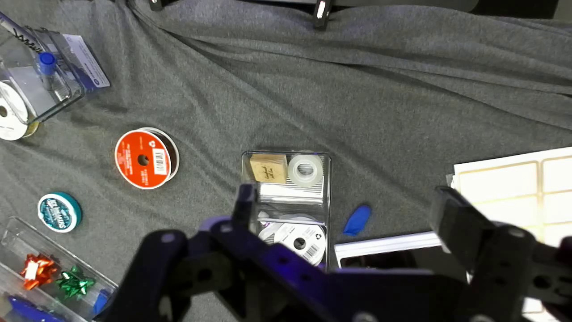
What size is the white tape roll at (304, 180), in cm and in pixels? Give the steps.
Real size ≈ 5.3 cm
Edges: (288, 171), (322, 171)
Size in pixels = 322 - 288 = 34 px
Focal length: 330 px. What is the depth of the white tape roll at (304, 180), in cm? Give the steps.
Depth = focal length · real size / size in pixels = 330 · 5.3 / 34 = 51.4 cm
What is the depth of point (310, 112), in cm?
49.5
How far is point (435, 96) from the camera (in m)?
0.457
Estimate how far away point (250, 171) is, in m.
0.514
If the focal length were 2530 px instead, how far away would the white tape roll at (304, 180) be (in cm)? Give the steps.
Depth = focal length · real size / size in pixels = 2530 · 5.3 / 34 = 394.4 cm
